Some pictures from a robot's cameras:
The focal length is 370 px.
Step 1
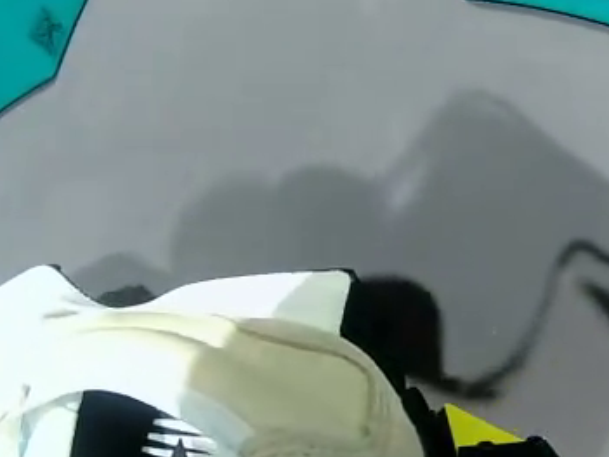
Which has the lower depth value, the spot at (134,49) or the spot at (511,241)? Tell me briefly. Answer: Closer: the spot at (511,241)
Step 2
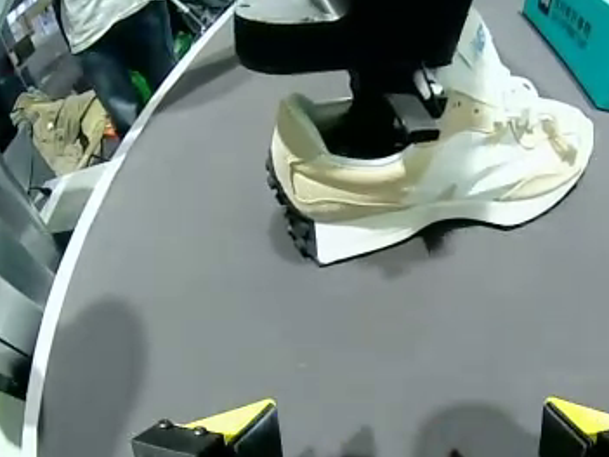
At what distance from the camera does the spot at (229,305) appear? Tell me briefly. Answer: Roughly 28.2 centimetres.
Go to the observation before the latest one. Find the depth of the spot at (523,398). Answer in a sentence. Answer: I'd estimate 18.7 centimetres.
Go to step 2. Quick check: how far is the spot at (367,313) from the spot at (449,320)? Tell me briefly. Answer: Somewhere around 5.9 centimetres.
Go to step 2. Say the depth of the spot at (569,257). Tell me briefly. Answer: Somewhere near 23.7 centimetres.
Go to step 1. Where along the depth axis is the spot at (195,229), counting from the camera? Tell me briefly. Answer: Roughly 24.2 centimetres.
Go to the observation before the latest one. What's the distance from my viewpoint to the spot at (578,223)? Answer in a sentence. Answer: It's 20.0 centimetres away.
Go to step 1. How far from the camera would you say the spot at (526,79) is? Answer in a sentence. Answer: That's 22.5 centimetres.
